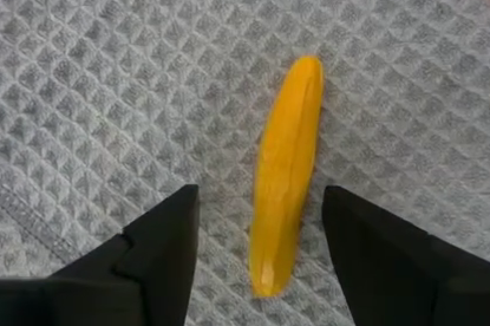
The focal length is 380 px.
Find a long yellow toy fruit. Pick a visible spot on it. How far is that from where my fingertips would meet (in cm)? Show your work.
Where the fingertips would meet: at (263, 202), depth ≈ 11.0 cm
Long yellow toy fruit: at (283, 175), depth ≈ 10.4 cm
Ahead = object depth - fingertip depth = 10.4 - 11.0 = -0.6 cm
Right of the fingertips ≈ 0.5 cm
Down from the fingertips ≈ -0.8 cm
Total distance = √(ahead² + right² + down²) = √((-0.6)² + 0.5² + (-0.8)²) = 1.1 cm
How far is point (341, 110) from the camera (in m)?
0.112
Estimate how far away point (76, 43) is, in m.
0.118
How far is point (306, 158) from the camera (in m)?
0.106
